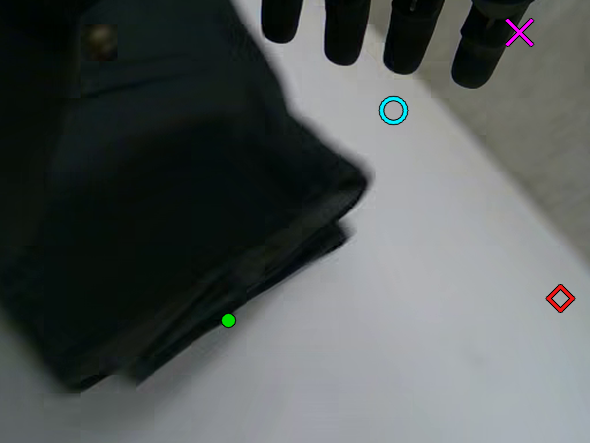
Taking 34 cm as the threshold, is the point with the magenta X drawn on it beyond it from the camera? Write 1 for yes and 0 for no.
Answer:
1
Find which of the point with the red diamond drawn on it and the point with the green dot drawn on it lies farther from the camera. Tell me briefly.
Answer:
The point with the red diamond drawn on it is further away.
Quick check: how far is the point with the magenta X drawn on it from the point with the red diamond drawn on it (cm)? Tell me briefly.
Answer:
roughly 32.3 cm
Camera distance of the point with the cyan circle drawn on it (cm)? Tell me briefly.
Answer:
Looks like 52.4 cm.
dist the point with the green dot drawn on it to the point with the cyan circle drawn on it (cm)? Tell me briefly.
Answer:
About 38.2 cm, straight-line.
